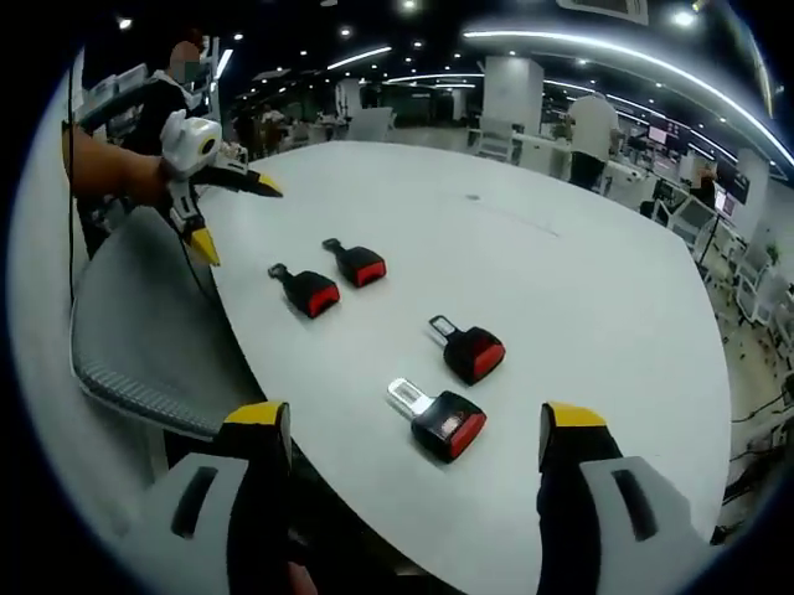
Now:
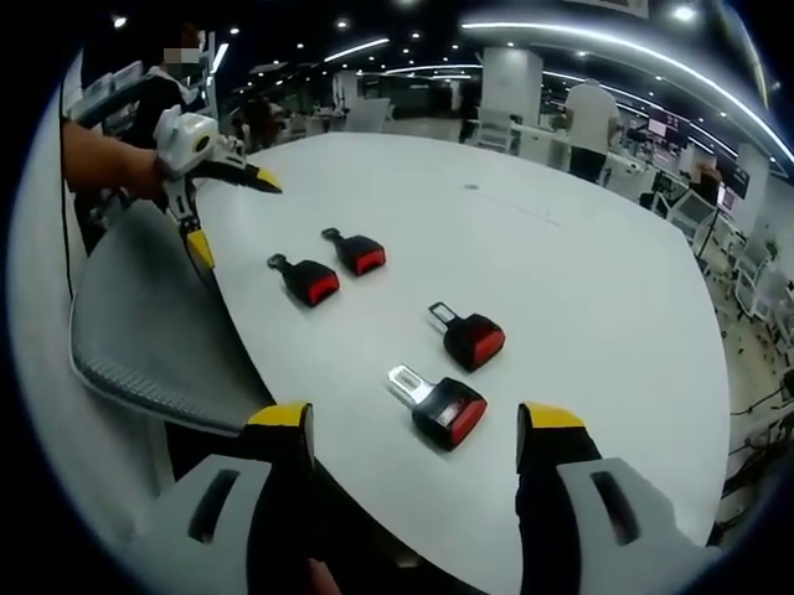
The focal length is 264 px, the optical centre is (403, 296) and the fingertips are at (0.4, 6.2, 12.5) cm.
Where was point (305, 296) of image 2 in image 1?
[306, 308]
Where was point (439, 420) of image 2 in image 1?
[438, 433]
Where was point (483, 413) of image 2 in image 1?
[482, 426]
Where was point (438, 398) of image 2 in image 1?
[438, 411]
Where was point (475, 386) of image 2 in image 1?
[475, 399]
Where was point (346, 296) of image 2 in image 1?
[347, 308]
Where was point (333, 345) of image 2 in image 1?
[334, 356]
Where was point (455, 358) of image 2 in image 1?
[455, 372]
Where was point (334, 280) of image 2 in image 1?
[334, 292]
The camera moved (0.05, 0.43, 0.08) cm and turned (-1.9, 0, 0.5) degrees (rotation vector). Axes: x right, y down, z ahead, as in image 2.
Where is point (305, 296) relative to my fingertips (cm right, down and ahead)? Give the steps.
In image 1: (306, 308)
Lens distortion: small
Corrected for the turn = (306, 308) rotated by (1.9, 0, -0.5) degrees = (306, 300)
Disparity in y = 300 − 296 = 4 px, too small to triangulate
Depth ≈ 31.5 cm
Right of the camera ≈ -12.3 cm
Down from the camera ≈ 0.0 cm
From the fingertips = (right, down, depth) − fingertips = (-12.3, 0.0, 31.5) − (0.4, 6.2, 12.5) = (-12.7, -6.2, 19.0) cm
Between the fingers? no
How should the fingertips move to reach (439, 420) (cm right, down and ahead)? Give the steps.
In image 1: (438, 433)
Lens distortion: small
Corrected for the turn = (438, 433) rotated by (1.9, 0, -0.5) degrees = (439, 422)
Disparity in y = 422 − 420 = 2 px, too small to triangulate
Depth ≈ 19.4 cm
Right of the camera ≈ 2.9 cm
Down from the camera ≈ 10.0 cm
From the fingertips = (right, down, depth) − fingertips = (2.9, 10.0, 19.4) − (0.4, 6.2, 12.5) = (2.5, 3.8, 6.9) cm
Between the fingers? no
